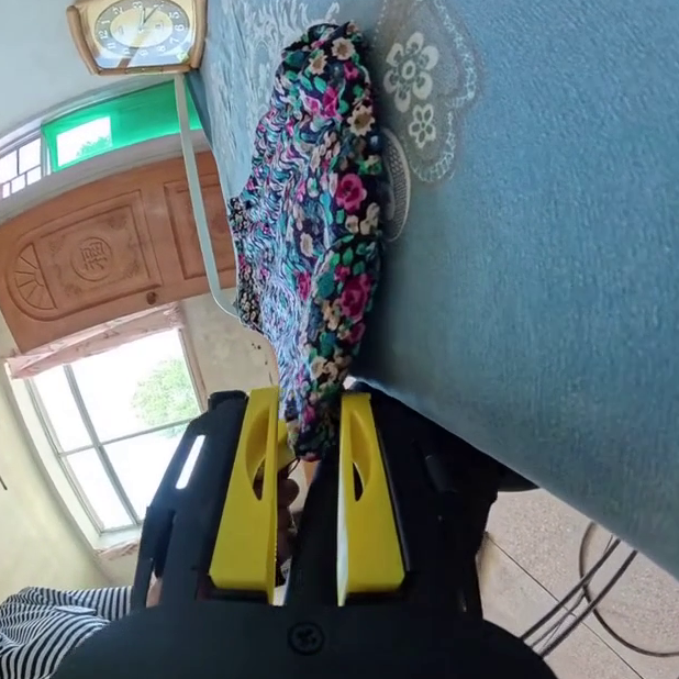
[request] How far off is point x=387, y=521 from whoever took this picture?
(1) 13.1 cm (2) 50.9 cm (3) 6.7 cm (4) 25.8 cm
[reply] (3)
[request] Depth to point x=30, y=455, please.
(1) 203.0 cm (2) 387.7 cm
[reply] (1)
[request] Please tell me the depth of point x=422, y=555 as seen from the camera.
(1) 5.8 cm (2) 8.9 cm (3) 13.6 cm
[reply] (1)
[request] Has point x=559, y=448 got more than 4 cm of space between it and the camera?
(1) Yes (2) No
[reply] (1)
